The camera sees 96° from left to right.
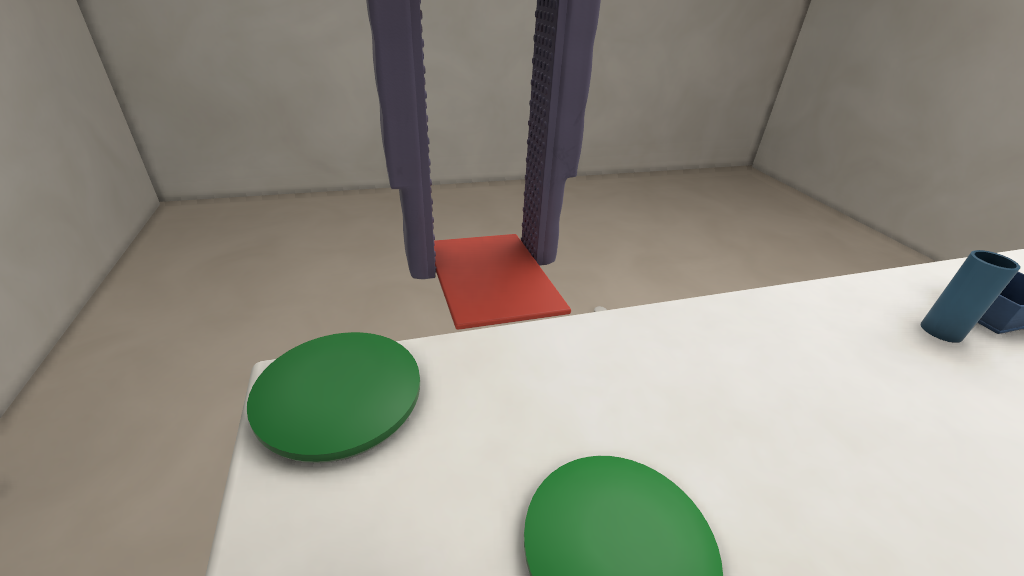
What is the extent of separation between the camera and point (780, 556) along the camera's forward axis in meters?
0.27

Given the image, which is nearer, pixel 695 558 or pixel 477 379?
pixel 695 558

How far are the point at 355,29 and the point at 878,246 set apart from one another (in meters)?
2.65

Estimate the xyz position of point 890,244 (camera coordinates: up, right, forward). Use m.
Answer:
(0.213, 1.851, 2.258)

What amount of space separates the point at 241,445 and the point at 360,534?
0.11 m

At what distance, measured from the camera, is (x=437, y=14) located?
2.12m

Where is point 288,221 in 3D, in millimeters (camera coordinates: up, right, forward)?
(307, -1031, 2130)

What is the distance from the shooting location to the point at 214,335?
147.4 cm

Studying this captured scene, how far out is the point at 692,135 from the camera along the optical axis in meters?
2.87

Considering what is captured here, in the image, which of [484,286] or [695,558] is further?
[695,558]

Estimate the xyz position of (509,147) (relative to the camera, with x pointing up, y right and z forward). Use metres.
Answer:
(0.784, -0.014, 2.576)

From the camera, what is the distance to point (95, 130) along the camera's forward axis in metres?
1.75

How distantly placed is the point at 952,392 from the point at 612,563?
34.8 cm

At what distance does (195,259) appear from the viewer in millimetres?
1829

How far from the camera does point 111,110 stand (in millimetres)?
1881

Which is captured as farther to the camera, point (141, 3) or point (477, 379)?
point (141, 3)

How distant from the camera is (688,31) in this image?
2.50 meters

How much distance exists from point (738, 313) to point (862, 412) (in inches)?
5.20

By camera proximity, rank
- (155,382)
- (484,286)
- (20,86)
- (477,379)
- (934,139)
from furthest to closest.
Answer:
(934,139), (20,86), (155,382), (477,379), (484,286)

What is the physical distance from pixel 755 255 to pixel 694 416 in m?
2.01

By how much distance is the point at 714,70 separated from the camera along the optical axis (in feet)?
8.76

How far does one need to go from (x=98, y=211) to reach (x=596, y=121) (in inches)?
91.12

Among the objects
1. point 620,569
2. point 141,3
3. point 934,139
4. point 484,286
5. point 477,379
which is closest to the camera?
point 484,286
